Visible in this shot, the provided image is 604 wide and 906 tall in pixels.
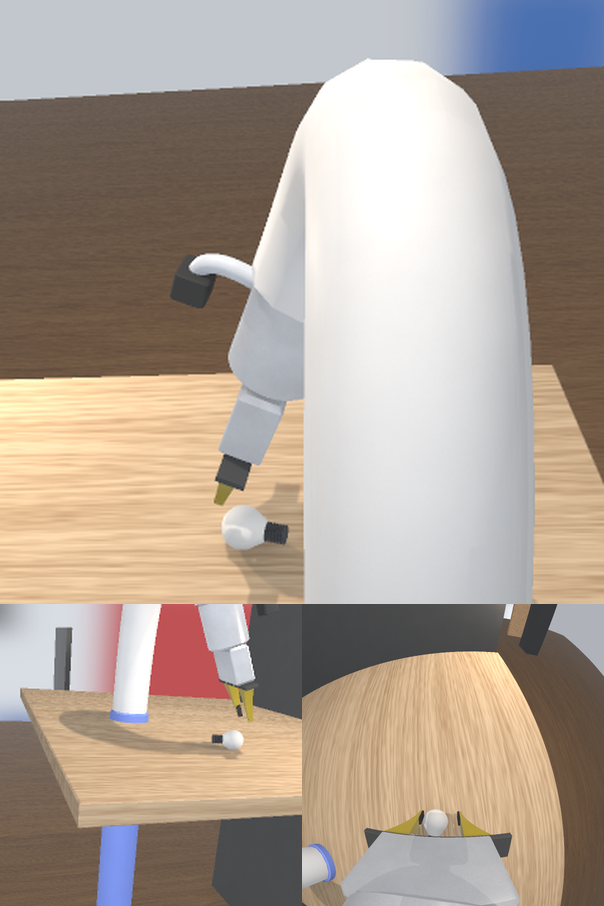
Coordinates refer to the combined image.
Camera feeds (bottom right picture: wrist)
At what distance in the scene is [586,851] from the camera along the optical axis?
0.764 meters

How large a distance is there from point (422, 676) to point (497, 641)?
0.996ft

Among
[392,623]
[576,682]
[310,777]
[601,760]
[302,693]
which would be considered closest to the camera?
[310,777]

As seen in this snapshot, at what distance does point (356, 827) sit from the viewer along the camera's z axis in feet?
0.667

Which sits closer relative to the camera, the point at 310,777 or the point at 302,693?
the point at 310,777

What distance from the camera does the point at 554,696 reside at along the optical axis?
1427 mm

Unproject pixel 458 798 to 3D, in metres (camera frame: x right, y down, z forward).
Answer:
(0.009, 0.070, 0.227)

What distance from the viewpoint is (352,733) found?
10.81 inches

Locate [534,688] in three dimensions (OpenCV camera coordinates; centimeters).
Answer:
(100.8, -82.8, 146.1)

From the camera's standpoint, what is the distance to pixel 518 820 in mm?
211

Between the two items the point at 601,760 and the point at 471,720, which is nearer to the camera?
the point at 471,720

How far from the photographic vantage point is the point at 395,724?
0.280 meters

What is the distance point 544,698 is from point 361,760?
1.851m

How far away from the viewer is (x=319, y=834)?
0.614 feet

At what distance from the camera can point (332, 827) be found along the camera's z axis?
7.77 inches

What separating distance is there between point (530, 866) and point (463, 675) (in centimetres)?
44.9

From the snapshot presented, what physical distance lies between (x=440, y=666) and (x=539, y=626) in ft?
7.595
